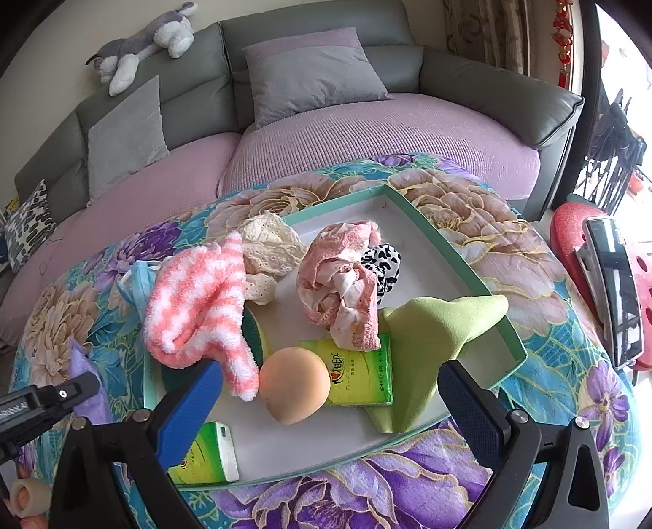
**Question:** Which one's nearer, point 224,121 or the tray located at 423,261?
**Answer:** the tray located at 423,261

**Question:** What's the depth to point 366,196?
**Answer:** ~11.2 in

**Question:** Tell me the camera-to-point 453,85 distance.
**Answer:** ~25.9 in

